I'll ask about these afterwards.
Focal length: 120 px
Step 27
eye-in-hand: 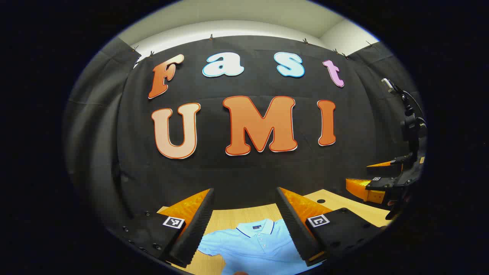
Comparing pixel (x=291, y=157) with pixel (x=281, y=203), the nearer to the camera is pixel (x=281, y=203).
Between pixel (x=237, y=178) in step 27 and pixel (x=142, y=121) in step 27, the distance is 68.2 cm.
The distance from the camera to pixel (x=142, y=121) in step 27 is 54.3 cm.
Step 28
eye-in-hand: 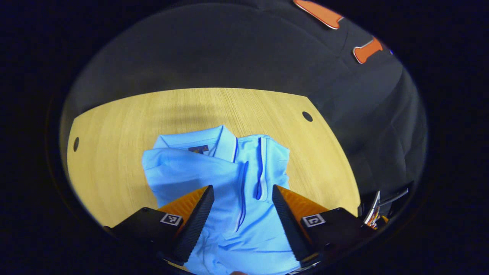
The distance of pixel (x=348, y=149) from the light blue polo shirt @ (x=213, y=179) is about 61.3 cm.
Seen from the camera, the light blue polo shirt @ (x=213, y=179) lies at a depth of 20.2 cm.
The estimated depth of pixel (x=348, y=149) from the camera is 43.7 cm.
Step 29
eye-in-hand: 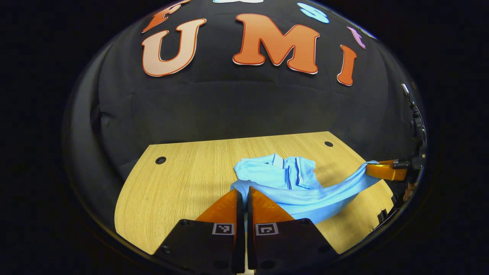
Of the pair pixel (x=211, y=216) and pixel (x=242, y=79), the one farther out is pixel (x=242, y=79).
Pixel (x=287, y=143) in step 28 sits 31.7 cm from the camera.
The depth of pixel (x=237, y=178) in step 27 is 61.1 cm.
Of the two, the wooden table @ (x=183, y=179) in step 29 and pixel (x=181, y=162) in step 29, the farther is pixel (x=181, y=162) in step 29.
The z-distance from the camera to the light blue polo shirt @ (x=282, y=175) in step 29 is 38.8 cm.
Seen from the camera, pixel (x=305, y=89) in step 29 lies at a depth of 45.3 cm.
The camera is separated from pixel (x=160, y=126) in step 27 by 55.2 cm.
